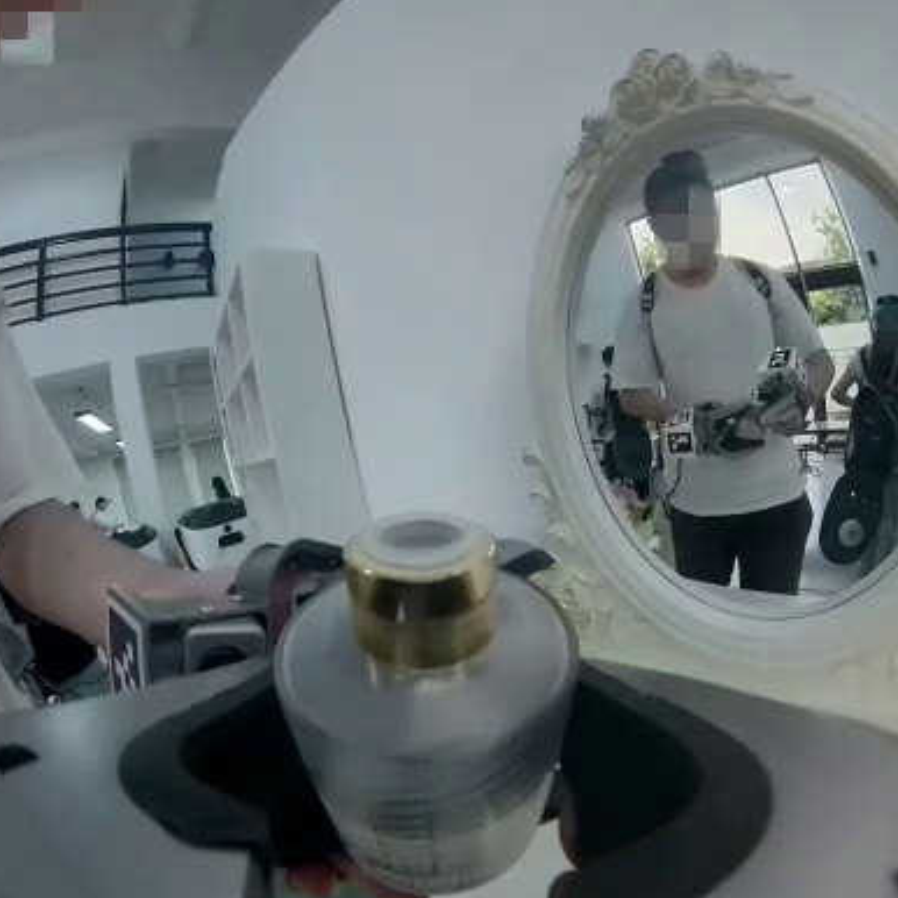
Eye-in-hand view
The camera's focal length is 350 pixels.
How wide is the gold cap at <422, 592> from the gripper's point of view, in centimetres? 2.6 cm
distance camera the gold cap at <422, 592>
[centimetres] 5.7 cm
